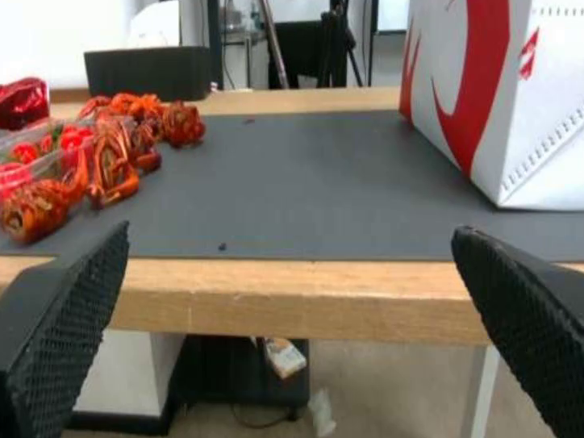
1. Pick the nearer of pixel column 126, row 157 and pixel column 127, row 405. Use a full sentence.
Out of pixel column 126, row 157 and pixel column 127, row 405, closest to the camera is pixel column 126, row 157.
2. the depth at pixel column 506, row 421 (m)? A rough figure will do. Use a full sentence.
Relative to the camera, pixel column 506, row 421 sits at a depth of 1.17 m.
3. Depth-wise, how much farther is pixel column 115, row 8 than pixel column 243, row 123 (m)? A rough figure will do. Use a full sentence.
The depth offset of pixel column 115, row 8 relative to pixel column 243, row 123 is 0.28 m.
